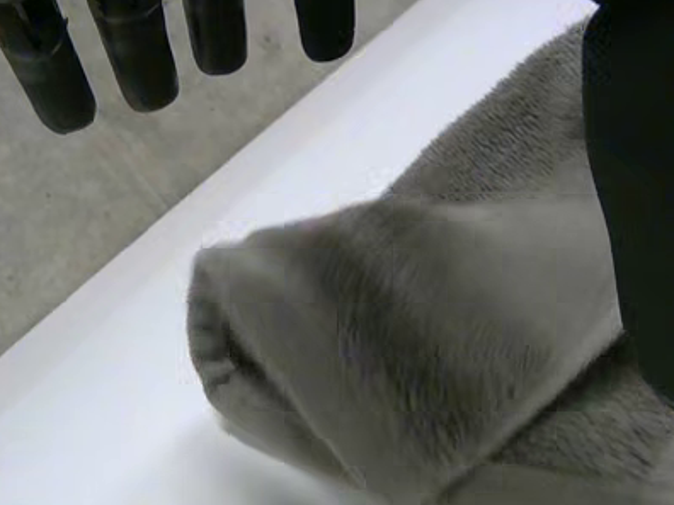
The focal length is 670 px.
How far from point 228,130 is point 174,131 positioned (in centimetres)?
6.2

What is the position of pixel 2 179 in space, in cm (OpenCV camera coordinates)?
(-31.2, -6.8, 62.4)

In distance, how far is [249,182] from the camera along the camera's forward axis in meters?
0.609

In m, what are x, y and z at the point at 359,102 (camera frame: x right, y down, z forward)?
(0.021, -0.135, 0.610)

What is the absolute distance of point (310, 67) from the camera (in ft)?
2.588

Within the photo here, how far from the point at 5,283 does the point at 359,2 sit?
514mm

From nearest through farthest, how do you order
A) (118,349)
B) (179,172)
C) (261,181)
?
(118,349) → (261,181) → (179,172)

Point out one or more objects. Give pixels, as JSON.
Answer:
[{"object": "towel", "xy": [424, 361]}]

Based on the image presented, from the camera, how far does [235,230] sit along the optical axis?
511 millimetres

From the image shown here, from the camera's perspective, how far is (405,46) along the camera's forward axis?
68.7 cm

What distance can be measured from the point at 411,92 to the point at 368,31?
12.53 inches

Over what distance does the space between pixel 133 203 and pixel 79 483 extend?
0.413 m

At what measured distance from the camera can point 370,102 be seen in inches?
23.05

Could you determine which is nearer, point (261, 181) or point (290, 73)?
point (261, 181)

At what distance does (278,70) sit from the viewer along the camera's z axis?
76.9 centimetres

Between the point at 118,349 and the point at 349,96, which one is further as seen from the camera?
the point at 349,96

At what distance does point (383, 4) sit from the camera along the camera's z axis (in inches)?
33.07

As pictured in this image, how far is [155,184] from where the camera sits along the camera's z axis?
702mm
